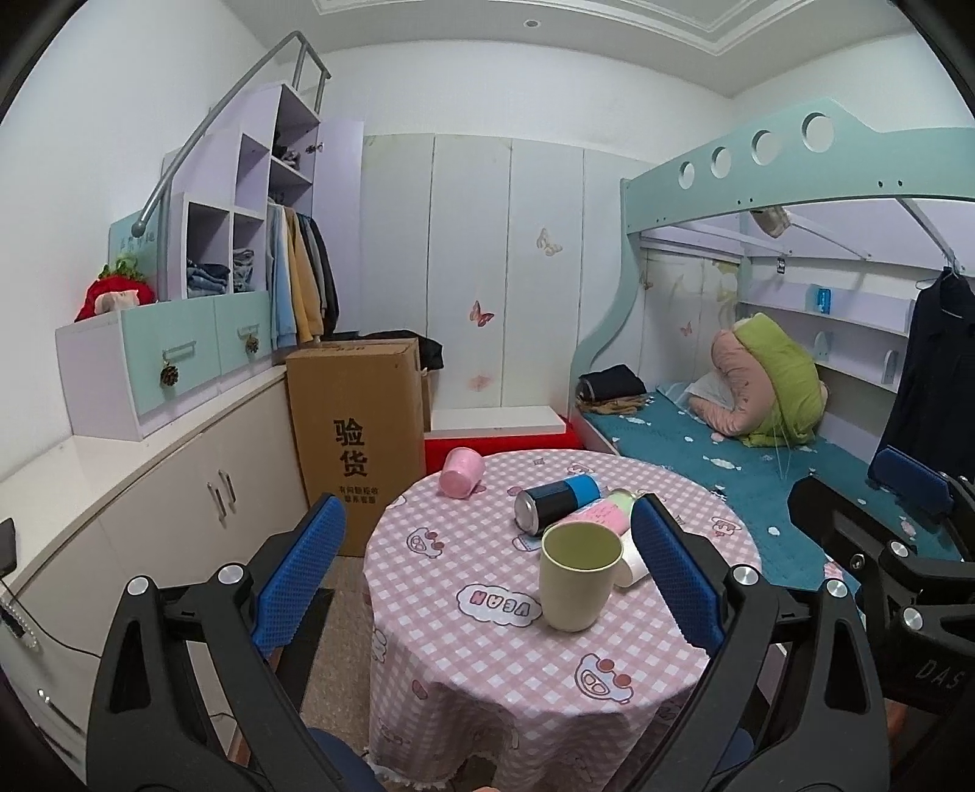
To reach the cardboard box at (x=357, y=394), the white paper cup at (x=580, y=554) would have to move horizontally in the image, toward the left.
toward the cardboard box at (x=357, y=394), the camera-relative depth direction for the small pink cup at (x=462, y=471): farther
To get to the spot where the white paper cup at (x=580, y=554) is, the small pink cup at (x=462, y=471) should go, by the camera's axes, 0.13 metres right, 0.04 metres down and 0.22 metres back.
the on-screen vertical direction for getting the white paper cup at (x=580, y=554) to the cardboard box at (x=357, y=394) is up
